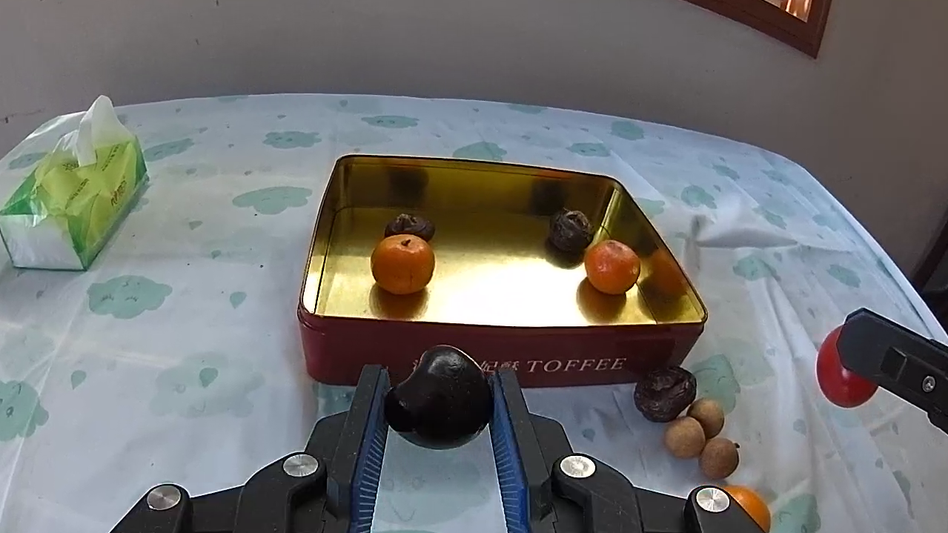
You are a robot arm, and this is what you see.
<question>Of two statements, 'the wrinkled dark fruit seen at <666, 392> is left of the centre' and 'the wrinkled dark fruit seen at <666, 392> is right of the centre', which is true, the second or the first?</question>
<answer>the second</answer>
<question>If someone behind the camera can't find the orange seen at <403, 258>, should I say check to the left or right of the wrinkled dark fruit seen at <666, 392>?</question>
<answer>left</answer>
